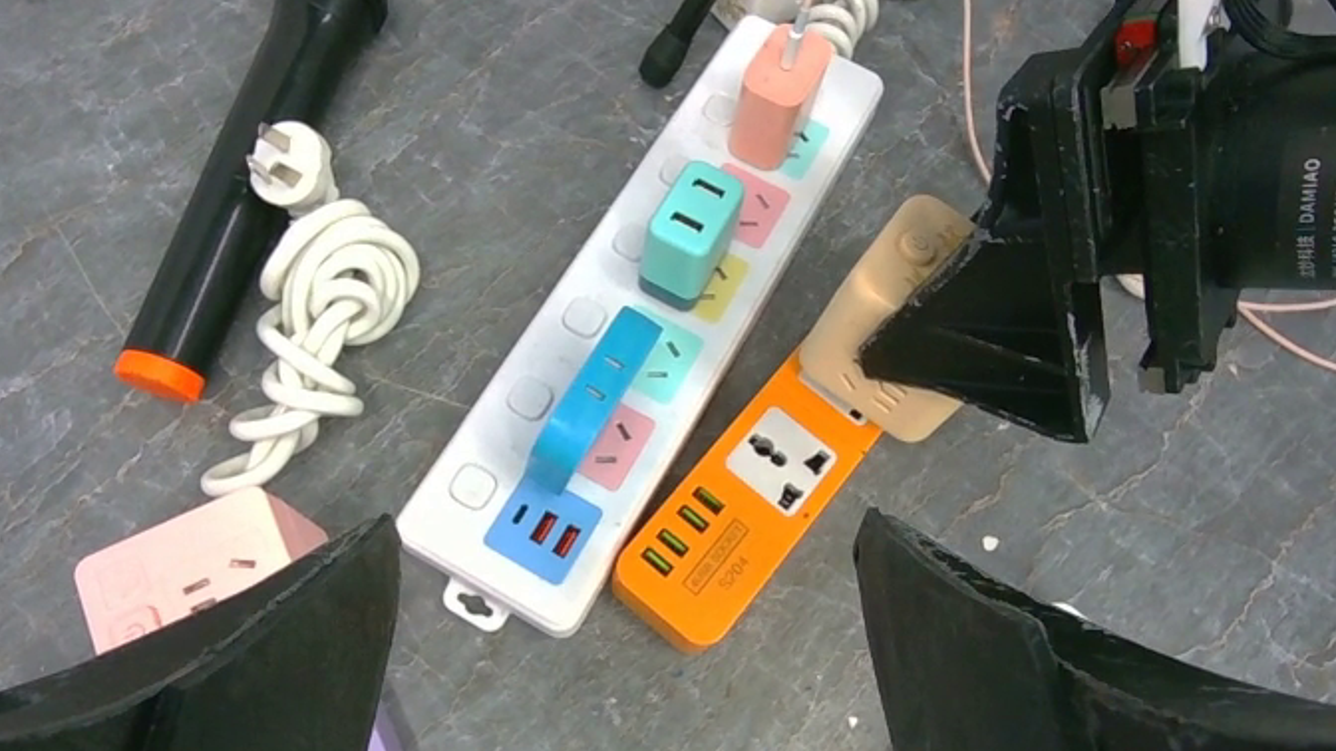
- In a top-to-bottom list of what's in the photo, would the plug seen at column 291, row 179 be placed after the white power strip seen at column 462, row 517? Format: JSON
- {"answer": "no"}
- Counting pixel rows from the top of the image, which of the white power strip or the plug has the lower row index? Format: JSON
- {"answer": "the plug"}
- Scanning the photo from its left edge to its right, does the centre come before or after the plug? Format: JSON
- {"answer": "after"}
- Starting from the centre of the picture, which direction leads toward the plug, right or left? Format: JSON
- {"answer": "left"}
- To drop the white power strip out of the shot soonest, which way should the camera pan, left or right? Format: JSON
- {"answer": "right"}
